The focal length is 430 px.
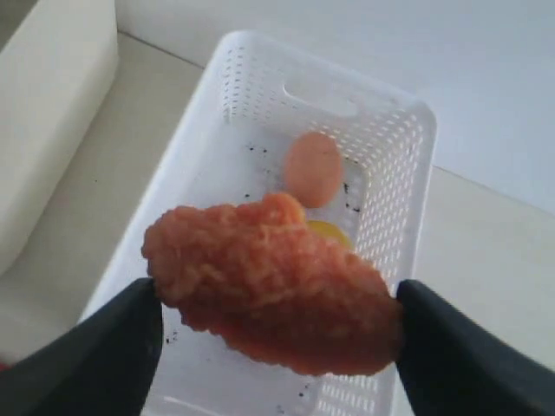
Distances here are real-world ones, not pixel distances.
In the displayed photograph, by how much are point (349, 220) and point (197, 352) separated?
141 mm

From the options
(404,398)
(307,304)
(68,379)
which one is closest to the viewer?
(68,379)

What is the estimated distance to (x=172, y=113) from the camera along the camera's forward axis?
1.086ft

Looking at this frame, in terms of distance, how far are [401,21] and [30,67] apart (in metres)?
0.198

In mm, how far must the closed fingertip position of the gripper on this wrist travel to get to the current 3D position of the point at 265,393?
173

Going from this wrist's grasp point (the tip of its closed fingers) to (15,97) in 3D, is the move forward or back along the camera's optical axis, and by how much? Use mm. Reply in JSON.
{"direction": "forward", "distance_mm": 76}

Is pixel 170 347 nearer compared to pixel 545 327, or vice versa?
pixel 170 347

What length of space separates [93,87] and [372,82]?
18.5 centimetres

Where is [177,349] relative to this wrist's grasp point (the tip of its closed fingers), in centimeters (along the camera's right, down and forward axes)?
(-6.3, 6.4, 14.6)

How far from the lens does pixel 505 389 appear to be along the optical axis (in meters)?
0.068

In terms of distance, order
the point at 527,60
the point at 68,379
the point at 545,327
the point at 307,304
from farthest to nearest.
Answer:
the point at 545,327 > the point at 527,60 > the point at 307,304 > the point at 68,379

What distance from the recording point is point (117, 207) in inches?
11.64

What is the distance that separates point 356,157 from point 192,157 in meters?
0.131

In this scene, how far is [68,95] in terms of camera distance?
0.837 ft

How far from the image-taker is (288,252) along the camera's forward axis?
3.99 inches

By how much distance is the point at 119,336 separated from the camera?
9.0 centimetres

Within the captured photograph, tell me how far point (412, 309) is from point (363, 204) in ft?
0.736

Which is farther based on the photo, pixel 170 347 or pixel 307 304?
pixel 170 347

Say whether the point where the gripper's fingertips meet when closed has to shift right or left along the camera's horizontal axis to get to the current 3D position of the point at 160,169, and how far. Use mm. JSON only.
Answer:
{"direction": "left", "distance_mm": 61}

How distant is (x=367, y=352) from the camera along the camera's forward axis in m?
0.096

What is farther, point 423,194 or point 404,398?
point 404,398

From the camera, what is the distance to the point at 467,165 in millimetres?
347

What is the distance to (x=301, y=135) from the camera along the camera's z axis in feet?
1.023

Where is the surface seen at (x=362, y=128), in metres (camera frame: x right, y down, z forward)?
(0.061, -0.045, 0.305)

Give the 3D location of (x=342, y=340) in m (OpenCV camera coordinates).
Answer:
(0.015, 0.033, 0.096)

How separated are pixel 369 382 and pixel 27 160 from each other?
215mm

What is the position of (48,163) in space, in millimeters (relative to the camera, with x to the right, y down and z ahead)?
(-138, -17, 263)
